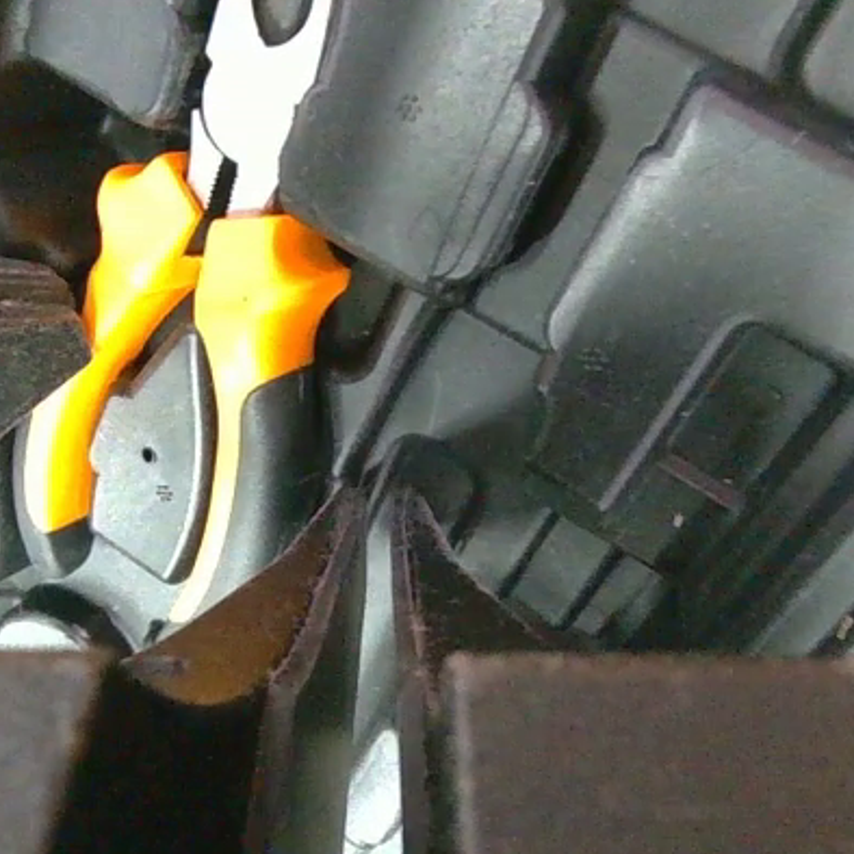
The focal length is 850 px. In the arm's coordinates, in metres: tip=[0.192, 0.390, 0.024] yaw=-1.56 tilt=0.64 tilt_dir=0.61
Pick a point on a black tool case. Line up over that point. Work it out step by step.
Black tool case: at (712, 191)
Where the gripper would land: (377, 515)
Offset right in the image ~ 0.051 m
Offset up in the image ~ 0.059 m
Image right, in the arm's axes = (cos(yaw), sin(yaw)) = (cos(-1.56), sin(-1.56)) = (0.011, -1.000)
Image up, in the arm's axes = (-sin(yaw), cos(yaw)) = (1.000, 0.011)
Move = offset right * image right + offset up * image up = 0.051 * (0.011, -1.000) + 0.059 * (1.000, 0.011) = (0.060, -0.050) m
Target = tip + move = (0.192, 0.390) + (0.060, -0.050) = (0.252, 0.340) m
Distance to move = sqrt(0.060**2 + (-0.050)**2) = 0.078 m
Lined up before moving (within 0.02 m)? 0.078 >= 0.02, so no
